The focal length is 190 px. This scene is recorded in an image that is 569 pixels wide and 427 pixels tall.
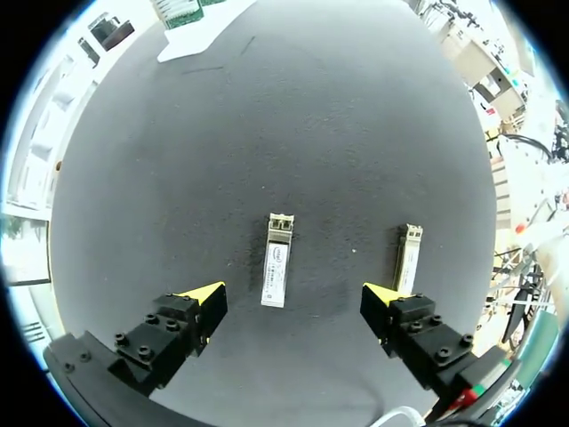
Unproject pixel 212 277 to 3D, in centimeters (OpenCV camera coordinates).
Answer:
(-5.2, 3.9, 11.0)

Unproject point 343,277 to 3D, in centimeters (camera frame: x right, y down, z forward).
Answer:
(3.3, 3.8, 11.4)

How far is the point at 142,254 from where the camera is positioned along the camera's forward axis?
0.356 ft

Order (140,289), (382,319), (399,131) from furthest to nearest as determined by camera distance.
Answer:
(399,131), (140,289), (382,319)

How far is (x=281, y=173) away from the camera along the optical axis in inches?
4.72

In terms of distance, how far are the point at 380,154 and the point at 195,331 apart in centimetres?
15.8

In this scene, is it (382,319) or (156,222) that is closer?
(382,319)

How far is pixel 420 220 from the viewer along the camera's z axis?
0.121 m

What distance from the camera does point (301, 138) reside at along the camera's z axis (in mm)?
124

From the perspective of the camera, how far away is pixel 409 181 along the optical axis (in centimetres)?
12.4

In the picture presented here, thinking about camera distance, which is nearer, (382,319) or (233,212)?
(382,319)

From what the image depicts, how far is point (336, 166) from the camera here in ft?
0.401

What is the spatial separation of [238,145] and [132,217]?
0.106m

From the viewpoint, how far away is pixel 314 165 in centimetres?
12.2

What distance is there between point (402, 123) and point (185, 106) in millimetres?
193

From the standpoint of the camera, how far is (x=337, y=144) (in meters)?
0.124

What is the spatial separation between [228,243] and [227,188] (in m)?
0.036

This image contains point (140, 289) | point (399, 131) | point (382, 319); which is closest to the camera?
point (382, 319)

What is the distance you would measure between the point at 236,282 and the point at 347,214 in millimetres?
84

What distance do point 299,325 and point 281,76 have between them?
0.197 metres

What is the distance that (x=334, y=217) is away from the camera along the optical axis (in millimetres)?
118

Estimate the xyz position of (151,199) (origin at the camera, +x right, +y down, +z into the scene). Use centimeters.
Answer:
(-10.9, -1.4, 11.4)

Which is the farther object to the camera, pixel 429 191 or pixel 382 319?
pixel 429 191
